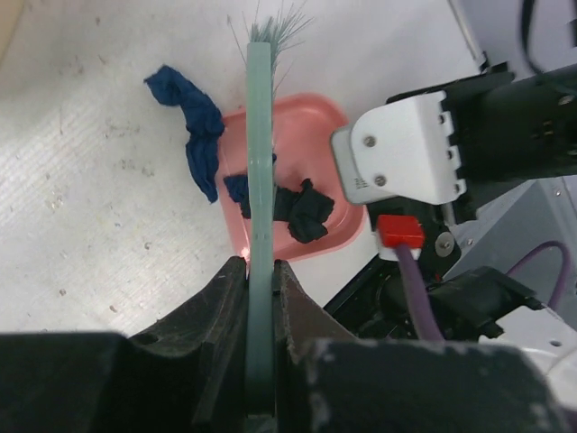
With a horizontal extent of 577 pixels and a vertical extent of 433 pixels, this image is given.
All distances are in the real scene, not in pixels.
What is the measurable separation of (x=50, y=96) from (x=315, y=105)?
220 mm

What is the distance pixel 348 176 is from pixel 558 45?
0.389 m

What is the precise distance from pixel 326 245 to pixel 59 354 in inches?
13.29

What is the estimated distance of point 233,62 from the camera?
1.131 feet

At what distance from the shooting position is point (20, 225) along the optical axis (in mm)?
298

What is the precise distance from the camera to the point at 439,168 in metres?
0.198

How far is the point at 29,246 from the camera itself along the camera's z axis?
0.302 metres

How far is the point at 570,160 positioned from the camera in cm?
19.8

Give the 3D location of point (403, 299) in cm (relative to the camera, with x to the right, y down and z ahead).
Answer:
(11.9, 8.6, 40.8)

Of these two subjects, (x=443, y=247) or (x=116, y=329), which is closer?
(x=116, y=329)

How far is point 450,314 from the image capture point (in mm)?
328

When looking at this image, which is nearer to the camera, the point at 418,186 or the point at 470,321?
the point at 418,186

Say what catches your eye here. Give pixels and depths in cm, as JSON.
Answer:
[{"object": "green brush", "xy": [260, 135], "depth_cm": 12.5}]

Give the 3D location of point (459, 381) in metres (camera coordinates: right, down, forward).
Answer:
(0.013, 0.013, 0.031)

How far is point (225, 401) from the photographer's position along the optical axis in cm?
7.0

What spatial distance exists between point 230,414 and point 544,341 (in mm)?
300

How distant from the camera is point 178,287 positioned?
0.357 meters

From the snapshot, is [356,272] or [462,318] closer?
[462,318]
